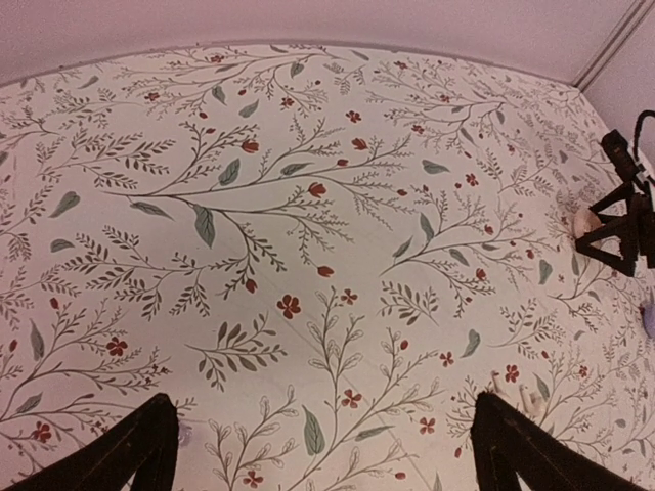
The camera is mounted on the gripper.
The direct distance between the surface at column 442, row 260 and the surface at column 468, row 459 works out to 0.169 m.
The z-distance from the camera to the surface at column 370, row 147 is 0.334 m.
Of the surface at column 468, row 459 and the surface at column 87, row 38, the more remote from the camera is the surface at column 87, row 38.
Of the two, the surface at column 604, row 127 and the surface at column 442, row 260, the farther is the surface at column 604, row 127.
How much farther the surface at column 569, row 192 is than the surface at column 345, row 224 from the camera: 0.099 m.
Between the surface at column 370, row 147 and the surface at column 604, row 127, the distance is 0.581 m.
